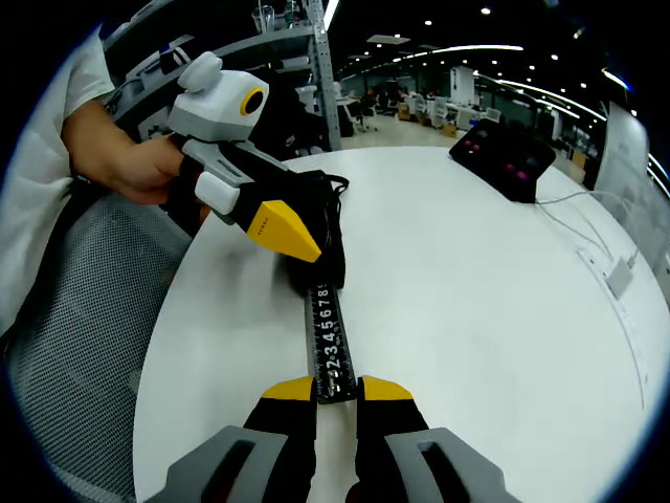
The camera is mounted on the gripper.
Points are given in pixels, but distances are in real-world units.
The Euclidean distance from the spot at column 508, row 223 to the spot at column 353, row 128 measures 429.9cm.
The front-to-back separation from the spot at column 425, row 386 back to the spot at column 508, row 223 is 10.2cm.
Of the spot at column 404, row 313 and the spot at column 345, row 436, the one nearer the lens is the spot at column 345, row 436.
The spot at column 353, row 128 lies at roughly 366.6cm from the camera.
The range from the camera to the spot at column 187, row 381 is 13.4cm.
